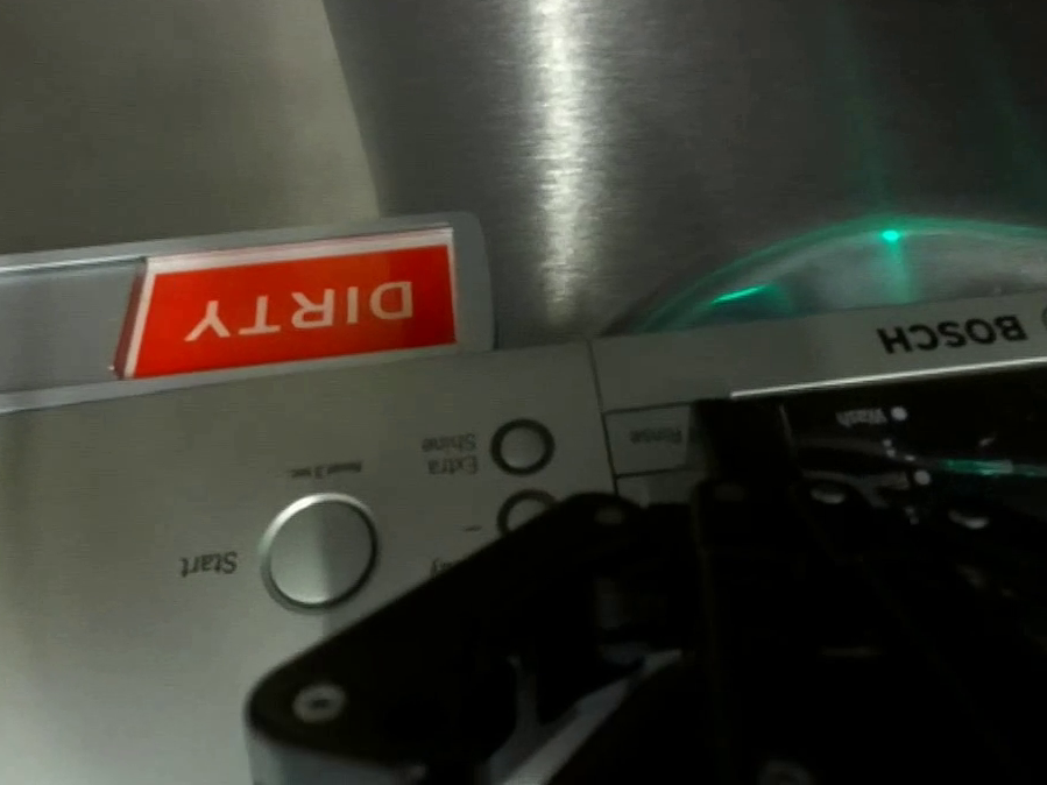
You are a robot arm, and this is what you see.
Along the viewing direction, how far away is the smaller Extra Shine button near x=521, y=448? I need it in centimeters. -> 17.8cm.
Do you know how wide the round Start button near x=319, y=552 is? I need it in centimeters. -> 2.3cm.
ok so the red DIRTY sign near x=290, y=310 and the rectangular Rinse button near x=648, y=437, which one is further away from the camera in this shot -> The red DIRTY sign.
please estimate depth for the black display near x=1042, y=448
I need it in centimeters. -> 18.1cm.
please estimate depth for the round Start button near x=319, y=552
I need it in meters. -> 0.167m.
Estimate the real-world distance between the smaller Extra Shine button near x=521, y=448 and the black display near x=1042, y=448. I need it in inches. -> 4.3in.
